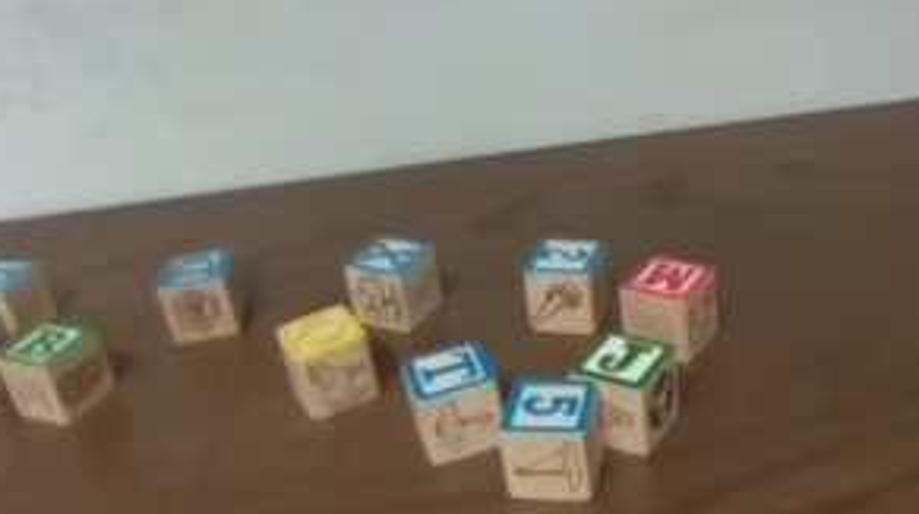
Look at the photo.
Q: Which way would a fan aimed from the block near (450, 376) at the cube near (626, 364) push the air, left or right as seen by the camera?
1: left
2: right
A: 2
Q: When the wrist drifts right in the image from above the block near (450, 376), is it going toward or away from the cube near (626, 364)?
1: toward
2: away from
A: 1
